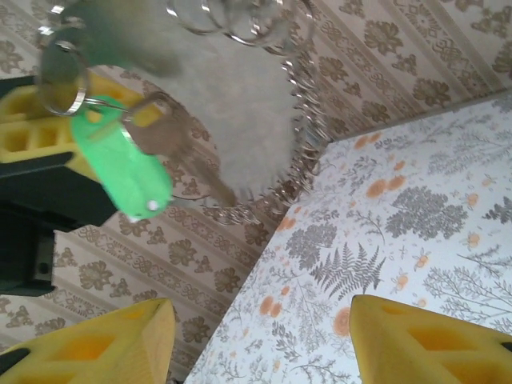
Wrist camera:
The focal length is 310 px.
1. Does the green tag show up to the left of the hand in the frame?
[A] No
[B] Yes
B
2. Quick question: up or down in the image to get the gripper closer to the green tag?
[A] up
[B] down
A
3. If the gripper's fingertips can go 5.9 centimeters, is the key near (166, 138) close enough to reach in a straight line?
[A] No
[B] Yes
A
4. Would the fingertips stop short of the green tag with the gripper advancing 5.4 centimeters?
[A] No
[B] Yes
A
